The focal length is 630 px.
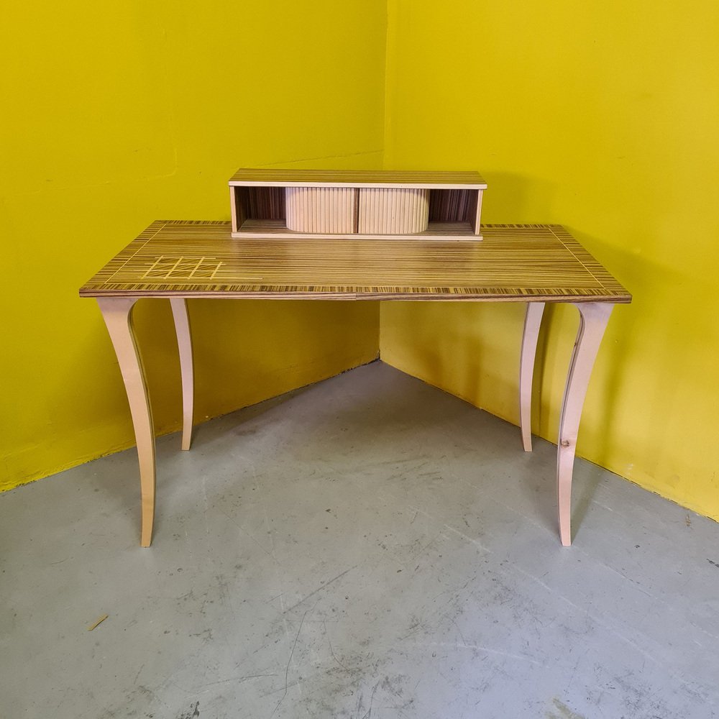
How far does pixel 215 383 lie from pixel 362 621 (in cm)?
106

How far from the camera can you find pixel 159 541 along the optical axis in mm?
1640

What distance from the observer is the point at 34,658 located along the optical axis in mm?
1314

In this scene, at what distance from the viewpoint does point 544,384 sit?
205 cm

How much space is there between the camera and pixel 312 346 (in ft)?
7.89

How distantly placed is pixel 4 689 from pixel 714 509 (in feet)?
5.75

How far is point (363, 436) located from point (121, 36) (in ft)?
4.43

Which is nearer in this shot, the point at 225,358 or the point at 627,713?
the point at 627,713

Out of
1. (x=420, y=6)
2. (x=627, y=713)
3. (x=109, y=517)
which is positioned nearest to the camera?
(x=627, y=713)

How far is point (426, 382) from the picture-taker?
247cm

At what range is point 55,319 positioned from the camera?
5.87 ft

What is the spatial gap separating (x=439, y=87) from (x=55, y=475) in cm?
171

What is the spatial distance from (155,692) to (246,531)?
0.48m

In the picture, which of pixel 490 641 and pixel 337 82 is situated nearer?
pixel 490 641

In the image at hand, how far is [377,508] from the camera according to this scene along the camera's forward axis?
5.76ft

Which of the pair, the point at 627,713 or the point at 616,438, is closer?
the point at 627,713

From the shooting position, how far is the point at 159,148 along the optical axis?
1819 mm

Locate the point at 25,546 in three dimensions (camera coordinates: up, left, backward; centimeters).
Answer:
(-48, 86, -162)

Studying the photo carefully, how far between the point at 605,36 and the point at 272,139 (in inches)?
39.3

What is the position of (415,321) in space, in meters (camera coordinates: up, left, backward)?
(0.15, -0.22, -2.45)

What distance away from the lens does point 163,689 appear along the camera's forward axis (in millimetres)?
1249

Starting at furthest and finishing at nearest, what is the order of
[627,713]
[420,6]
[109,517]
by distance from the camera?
[420,6], [109,517], [627,713]

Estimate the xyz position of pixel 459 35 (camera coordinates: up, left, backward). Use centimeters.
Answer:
(100, -31, -194)
